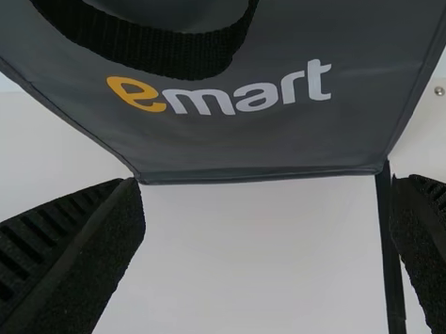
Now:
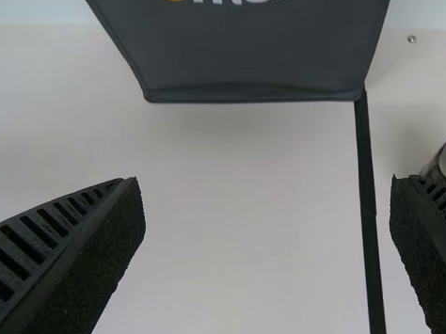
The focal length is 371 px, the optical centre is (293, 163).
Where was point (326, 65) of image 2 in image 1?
[343, 148]
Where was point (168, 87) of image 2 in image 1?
[161, 171]
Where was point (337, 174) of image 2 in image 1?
[358, 268]
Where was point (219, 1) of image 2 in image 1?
[207, 112]
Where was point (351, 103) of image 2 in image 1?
[371, 176]
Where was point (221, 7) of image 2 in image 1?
[210, 117]
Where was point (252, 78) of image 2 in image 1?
[256, 162]
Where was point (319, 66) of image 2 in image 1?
[334, 149]
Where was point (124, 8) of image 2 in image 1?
[95, 117]
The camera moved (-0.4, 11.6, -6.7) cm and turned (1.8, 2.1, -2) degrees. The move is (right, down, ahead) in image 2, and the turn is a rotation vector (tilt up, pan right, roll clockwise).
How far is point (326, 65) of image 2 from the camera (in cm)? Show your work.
Same point in image 1: (343, 148)
Lens distortion: small
Without the rotation = (343, 148) rotated by (-1.8, -2.1, 2) degrees = (329, 161)
Shift in y = 161 - 65 = 96 px
Pixels from centre = 161 - 163 = -2 px
Depth = (focal length * move down - pixels from centre * move ahead) / shift = (371 * 11.6 - (-2) * (-6.7)) / 96 = (4303.6 - 13.4) / 96 = 4290.2 / 96 = 44.7 cm
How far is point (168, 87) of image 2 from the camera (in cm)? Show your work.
Same point in image 1: (161, 171)
Lens distortion: small
Without the rotation = (161, 171) rotated by (-1.8, -2.1, 2) degrees = (145, 178)
Shift in y = 178 - 87 = 91 px
Pixels from centre = 178 - 163 = 15 px
Depth = (focal length * move down - pixels from centre * move ahead) / shift = (371 * 11.6 - 15 * (-6.7)) / 91 = (4303.6 - (-100.5)) / 91 = 4404.1 / 91 = 48.4 cm
